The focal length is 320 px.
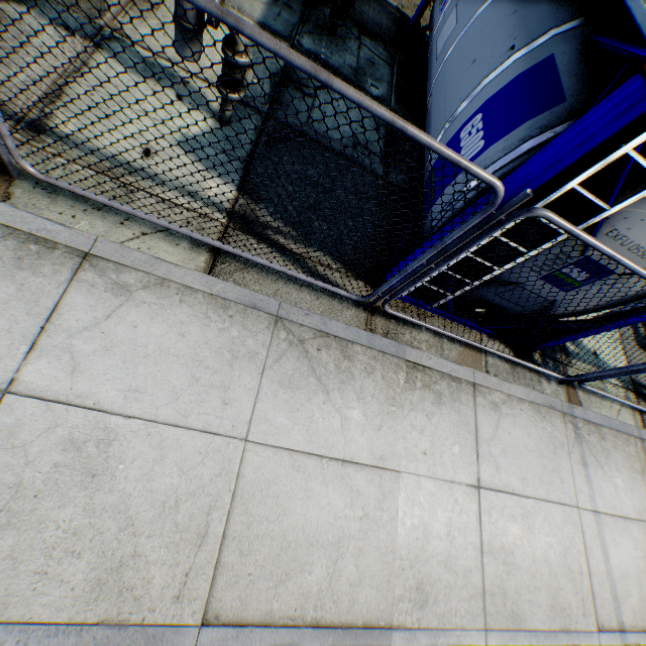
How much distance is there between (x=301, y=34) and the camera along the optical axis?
18.5ft

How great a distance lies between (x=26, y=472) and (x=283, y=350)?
2216 mm

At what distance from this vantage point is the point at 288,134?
15.3 ft

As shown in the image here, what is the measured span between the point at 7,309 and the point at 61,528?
175 cm

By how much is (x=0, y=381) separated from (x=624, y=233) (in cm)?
537

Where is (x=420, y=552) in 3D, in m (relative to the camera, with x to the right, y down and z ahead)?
(1.02, 2.40, 3.38)

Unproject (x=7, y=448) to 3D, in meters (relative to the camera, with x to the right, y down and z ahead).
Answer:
(-2.29, 0.91, 2.35)

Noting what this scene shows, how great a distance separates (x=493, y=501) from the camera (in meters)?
3.99

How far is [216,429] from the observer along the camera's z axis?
2.96m

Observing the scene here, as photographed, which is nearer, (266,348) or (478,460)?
(266,348)

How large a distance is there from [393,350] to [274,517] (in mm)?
2285

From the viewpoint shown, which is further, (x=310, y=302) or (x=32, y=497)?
(x=310, y=302)

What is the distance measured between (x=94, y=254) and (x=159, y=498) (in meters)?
2.26

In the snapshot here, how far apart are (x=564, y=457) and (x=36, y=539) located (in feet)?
20.2

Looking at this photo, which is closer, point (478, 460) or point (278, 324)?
point (278, 324)

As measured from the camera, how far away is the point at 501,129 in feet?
10.4

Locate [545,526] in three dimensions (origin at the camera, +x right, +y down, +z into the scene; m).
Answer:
(2.89, 2.64, 4.20)

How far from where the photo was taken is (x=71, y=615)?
7.22 ft

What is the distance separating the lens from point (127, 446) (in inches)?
104

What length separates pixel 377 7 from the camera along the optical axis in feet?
23.6

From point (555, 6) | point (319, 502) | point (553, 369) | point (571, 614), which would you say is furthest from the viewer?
point (553, 369)

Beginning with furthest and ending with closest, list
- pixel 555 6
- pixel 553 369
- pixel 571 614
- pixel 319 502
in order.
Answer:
pixel 553 369
pixel 571 614
pixel 555 6
pixel 319 502

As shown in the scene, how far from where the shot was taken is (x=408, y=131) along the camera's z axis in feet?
6.60
